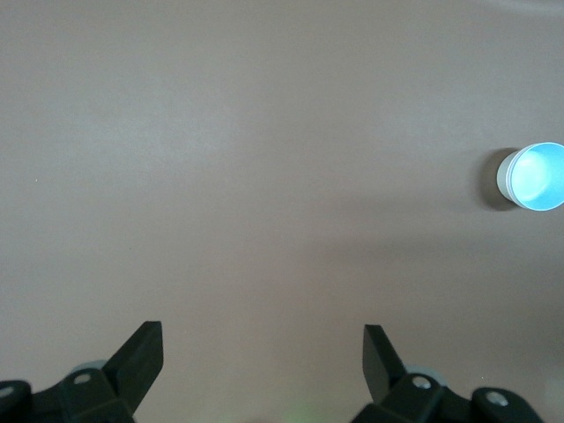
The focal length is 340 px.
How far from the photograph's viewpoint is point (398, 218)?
65.3 cm

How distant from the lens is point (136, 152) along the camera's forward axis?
621 mm

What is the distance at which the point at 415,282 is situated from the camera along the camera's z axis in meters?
0.671

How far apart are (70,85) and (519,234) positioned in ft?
2.905

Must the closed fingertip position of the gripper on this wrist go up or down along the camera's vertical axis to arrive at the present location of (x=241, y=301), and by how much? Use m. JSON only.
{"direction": "down", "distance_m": 0.107}

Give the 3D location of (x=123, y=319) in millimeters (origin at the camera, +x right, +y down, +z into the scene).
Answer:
(-315, 204, 665)

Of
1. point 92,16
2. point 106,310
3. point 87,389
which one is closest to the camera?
point 87,389

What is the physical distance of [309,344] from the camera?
2.240ft

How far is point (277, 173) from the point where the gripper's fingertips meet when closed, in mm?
490

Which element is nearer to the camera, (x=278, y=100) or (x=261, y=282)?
(x=278, y=100)

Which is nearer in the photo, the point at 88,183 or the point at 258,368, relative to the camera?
the point at 88,183

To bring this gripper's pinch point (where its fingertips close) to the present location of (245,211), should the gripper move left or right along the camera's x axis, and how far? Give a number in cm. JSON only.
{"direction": "left", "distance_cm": 6.3}

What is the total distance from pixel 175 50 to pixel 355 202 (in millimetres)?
423

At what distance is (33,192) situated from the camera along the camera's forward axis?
62.5 centimetres

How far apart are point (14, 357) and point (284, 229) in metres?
0.589

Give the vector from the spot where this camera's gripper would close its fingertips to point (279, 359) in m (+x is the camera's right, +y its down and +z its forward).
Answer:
(0.000, 0.227, 0.522)

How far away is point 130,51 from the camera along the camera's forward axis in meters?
0.595

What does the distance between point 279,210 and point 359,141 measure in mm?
195

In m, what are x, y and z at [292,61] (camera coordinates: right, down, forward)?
(0.013, -0.275, 0.606)

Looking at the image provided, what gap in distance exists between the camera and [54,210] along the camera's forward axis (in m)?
0.631

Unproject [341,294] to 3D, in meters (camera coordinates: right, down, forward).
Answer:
(0.111, 0.156, 0.670)

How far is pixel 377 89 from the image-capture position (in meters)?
0.618

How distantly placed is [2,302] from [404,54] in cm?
88.7

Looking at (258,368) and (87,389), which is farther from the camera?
(258,368)

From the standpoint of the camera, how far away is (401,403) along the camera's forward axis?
0.319ft

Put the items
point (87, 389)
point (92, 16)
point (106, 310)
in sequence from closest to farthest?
point (87, 389) → point (92, 16) → point (106, 310)

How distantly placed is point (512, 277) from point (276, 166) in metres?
0.518
